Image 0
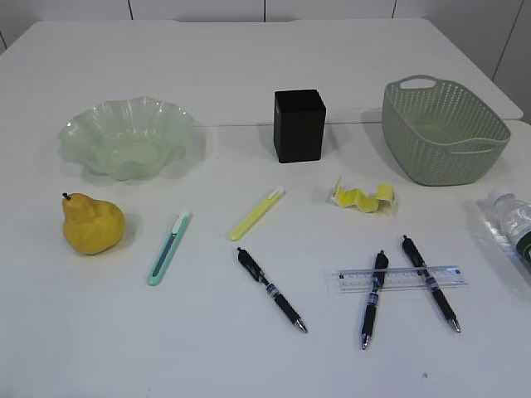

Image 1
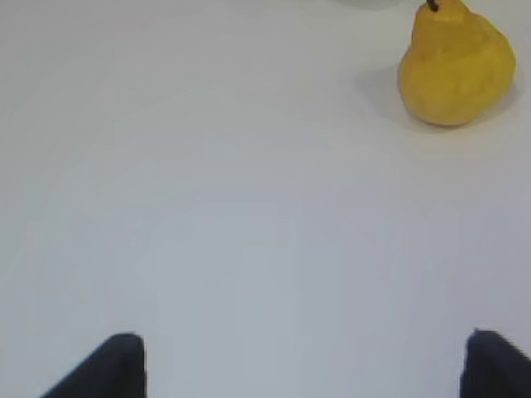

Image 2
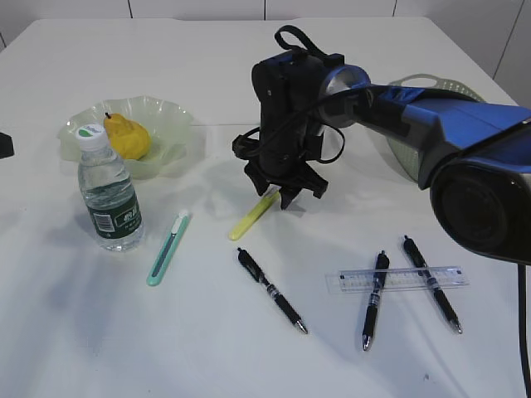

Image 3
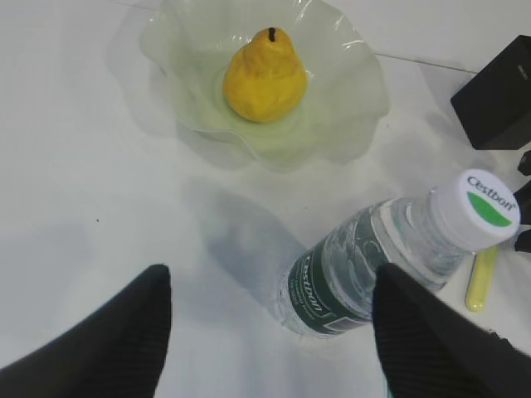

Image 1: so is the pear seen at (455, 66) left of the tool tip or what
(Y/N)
N

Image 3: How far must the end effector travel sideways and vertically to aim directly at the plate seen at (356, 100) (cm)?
8.3 right; 0.9 up

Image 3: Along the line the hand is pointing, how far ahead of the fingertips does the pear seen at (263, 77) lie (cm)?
23.7

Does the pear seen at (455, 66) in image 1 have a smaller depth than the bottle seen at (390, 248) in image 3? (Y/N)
N

